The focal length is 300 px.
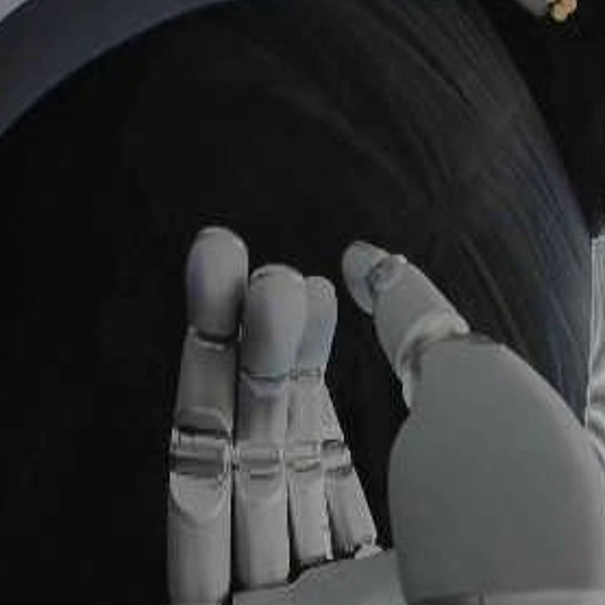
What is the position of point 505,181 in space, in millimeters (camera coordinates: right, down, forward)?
(1005, -565, 1270)

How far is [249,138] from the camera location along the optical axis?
71.2 cm

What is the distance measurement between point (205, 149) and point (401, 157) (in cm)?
62.2

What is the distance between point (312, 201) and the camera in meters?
0.764

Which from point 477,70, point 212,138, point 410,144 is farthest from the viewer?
point 477,70

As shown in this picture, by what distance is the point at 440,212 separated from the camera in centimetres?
98.1

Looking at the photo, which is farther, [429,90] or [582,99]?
[582,99]

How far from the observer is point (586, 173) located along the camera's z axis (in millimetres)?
1803

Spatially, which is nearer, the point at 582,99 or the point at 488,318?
the point at 488,318

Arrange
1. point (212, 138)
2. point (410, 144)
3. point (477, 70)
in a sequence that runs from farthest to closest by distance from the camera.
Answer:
1. point (477, 70)
2. point (410, 144)
3. point (212, 138)

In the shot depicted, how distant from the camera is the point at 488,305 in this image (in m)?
1.028

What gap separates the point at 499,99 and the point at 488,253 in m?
1.013

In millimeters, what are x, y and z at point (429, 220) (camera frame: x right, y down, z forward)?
(421, -239, 946)

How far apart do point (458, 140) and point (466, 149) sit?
62mm

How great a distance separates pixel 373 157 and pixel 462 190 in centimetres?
45.6

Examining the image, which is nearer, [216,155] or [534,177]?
[216,155]

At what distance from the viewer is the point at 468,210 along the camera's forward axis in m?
1.067

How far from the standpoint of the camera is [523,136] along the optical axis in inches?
59.46

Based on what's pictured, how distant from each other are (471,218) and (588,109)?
1960mm

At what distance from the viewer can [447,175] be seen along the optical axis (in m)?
1.038

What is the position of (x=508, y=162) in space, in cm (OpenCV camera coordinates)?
(106.7, -68.9, 132.6)

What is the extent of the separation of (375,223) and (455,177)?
0.504 meters

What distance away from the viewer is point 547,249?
1.409 meters
